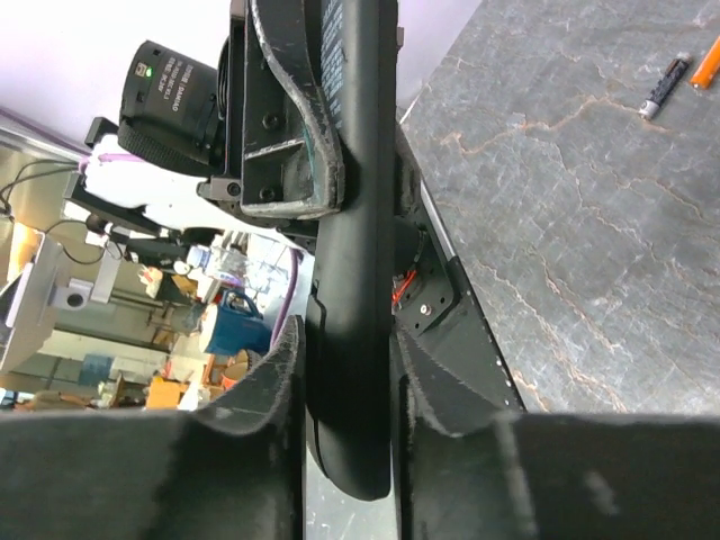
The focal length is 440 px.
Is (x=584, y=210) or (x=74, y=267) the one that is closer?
(x=584, y=210)

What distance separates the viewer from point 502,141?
0.423 meters

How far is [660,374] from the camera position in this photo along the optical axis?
243 millimetres

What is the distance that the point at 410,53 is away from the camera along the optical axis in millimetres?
620

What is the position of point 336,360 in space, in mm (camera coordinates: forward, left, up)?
(126, 6, -26)

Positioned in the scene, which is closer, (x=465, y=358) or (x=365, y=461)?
(x=365, y=461)

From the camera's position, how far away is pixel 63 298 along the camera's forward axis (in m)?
0.728

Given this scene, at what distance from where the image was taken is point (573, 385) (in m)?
0.286

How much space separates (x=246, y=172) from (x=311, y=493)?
46.0cm

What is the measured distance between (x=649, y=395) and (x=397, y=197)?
0.704 feet

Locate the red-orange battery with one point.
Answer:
(708, 62)

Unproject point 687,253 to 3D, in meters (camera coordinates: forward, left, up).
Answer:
(0.250, -0.190, 0.010)

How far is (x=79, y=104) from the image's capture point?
0.604m

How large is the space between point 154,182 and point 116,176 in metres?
0.041

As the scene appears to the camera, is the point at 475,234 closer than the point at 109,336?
Yes

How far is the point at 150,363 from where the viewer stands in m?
3.673

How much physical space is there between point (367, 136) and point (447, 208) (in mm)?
361

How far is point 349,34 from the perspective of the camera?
0.392 ft
